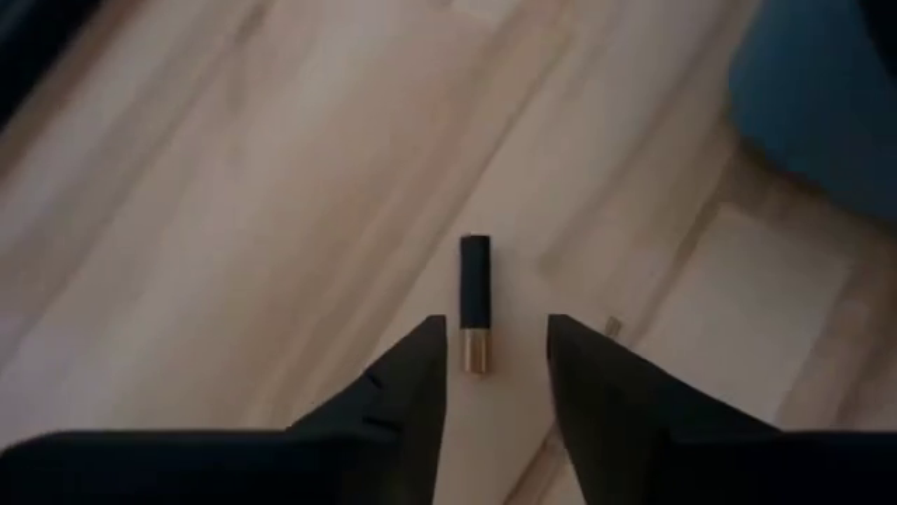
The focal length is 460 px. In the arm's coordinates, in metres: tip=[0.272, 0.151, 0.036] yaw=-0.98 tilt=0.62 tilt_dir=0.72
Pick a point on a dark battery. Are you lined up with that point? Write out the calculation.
Dark battery: pixel (477, 286)
Going straight down, the gripper lands at: (494, 346)
Error right in the image ≈ -0.004 m
Error up in the image ≈ 0.019 m
Image right, in the arm's axes = (cos(yaw), sin(yaw)) = (cos(-0.98), sin(-0.98)) = (0.557, -0.830)
Image up, in the arm's axes = (-sin(yaw), cos(yaw)) = (0.830, 0.557)
Move = error right × image right + error up × image up = -0.004 × (0.557, -0.830) + 0.019 × (0.830, 0.557) = (0.014, 0.014) m
New position = tip + move = (0.272, 0.151) + (0.014, 0.014) = (0.286, 0.165) m
Distance to move = √(0.014² + 0.014²) = 0.01980 m
Lined up (within 0.02 m)? 0.01980 < 0.02, so yes
